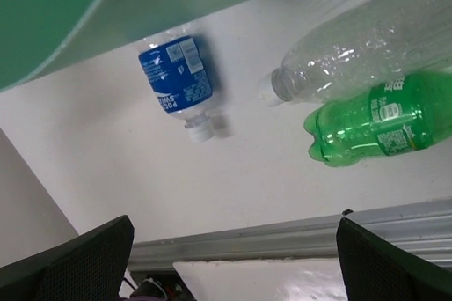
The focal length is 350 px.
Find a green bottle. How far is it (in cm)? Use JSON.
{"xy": [409, 113], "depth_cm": 25.0}
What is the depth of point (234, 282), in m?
0.602
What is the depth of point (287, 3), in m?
0.313
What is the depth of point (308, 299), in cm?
51.4
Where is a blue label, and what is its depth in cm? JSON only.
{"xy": [172, 67], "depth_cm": 36.2}
